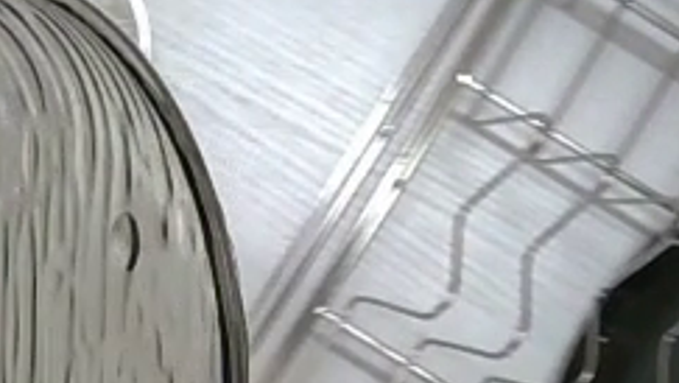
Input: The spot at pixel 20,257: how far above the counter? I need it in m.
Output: Its height is 0.266 m.
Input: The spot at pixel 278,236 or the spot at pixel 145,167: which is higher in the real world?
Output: The spot at pixel 145,167 is higher.
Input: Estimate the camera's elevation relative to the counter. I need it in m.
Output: It's 0.449 m up.
